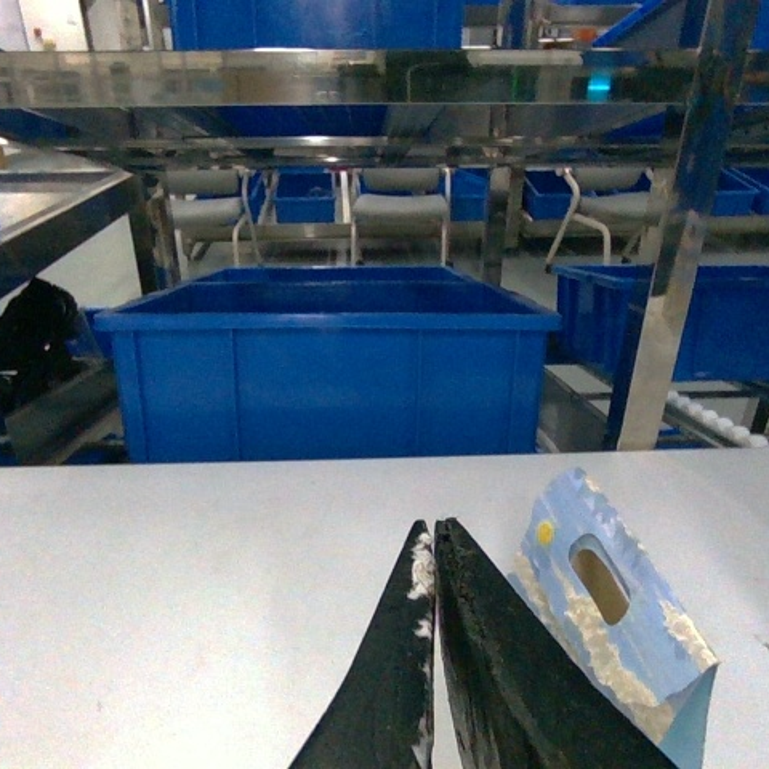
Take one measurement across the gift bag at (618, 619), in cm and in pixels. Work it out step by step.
Actual span ≈ 13.1 cm
Edges: (533, 509), (705, 730)
Span in the image = √((705 - 533)² + (730 - 509)²) = 280 px
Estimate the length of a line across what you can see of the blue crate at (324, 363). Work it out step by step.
Actual span ≈ 44.1 cm
Edges: (115, 369), (543, 358)
Span in the image = √((543 - 115)² + (369 - 358)²) = 428 px
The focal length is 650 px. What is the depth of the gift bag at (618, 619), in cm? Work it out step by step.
Depth = focal length × actual span / span in the image = 650 × 13.1 / 280 = 30.4 cm
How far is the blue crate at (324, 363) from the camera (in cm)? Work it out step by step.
Depth = focal length × actual span / span in the image = 650 × 44.1 / 428 = 67.0 cm
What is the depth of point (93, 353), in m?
1.196
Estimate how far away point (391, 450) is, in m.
0.697
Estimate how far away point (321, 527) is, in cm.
54.0
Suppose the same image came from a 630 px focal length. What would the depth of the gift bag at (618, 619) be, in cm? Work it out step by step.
Depth = focal length × actual span / span in the image = 630 × 13.1 / 280 = 29.5 cm
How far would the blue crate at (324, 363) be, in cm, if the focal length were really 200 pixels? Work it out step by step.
Depth = focal length × actual span / span in the image = 200 × 44.1 / 428 = 20.6 cm
